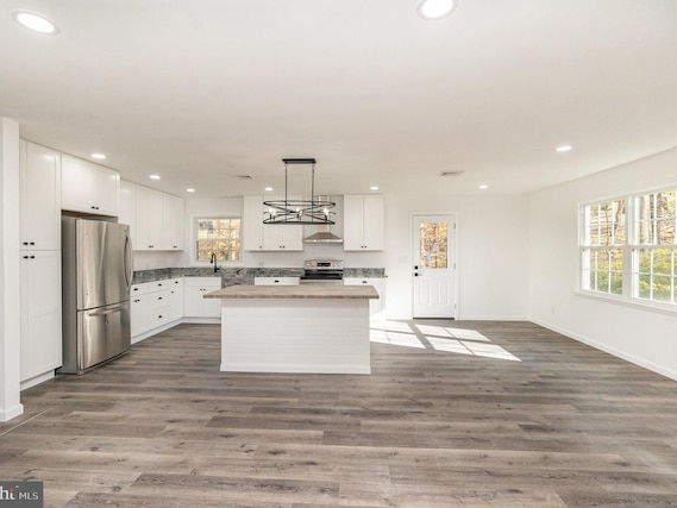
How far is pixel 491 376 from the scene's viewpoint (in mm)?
3602

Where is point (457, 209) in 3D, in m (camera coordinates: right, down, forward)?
(2.27, -0.84, 6.44)

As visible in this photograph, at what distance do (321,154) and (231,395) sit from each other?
2.59 meters

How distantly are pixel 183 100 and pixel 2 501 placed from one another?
261 cm

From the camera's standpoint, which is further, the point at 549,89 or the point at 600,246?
the point at 600,246

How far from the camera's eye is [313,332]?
3.80 meters

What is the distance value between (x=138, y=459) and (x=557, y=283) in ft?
19.5

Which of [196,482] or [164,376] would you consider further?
[164,376]

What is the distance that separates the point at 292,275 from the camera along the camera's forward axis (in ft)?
20.9

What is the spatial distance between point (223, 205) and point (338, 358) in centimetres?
422

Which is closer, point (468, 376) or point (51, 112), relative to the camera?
point (51, 112)

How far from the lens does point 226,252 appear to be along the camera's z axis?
669 centimetres

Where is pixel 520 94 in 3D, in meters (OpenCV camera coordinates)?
(1.23, -1.08, 2.27)

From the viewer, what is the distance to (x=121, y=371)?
3815 millimetres

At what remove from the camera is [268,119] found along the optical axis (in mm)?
2706

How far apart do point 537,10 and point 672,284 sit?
3.73 m

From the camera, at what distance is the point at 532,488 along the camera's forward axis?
1.91m

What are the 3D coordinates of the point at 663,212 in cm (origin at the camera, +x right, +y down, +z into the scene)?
(364, -47, 375)

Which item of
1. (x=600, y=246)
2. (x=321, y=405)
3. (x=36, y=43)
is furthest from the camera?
(x=600, y=246)

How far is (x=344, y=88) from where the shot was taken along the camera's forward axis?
219 centimetres

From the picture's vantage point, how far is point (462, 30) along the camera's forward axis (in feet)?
5.29

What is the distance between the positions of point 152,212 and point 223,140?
10.5 ft

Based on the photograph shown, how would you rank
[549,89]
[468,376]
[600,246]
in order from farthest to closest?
[600,246] → [468,376] → [549,89]
